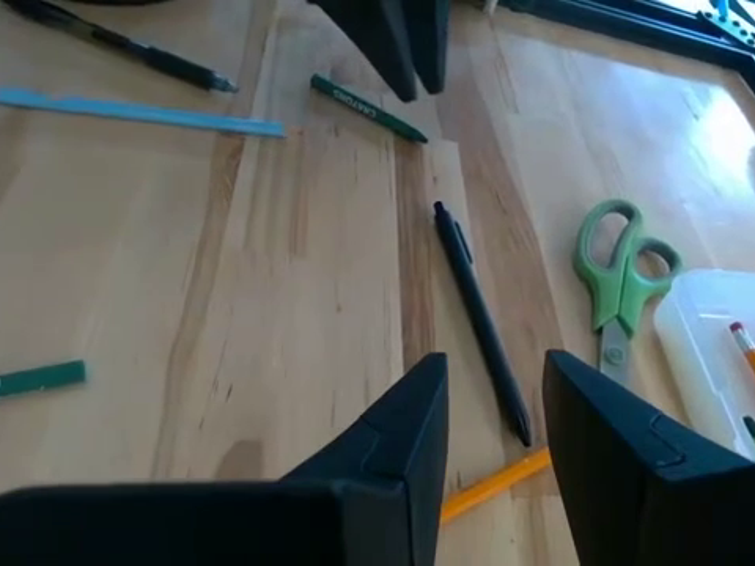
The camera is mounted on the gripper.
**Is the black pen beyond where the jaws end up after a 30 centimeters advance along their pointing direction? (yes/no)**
no

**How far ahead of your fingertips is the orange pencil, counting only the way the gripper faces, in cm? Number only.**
7.5

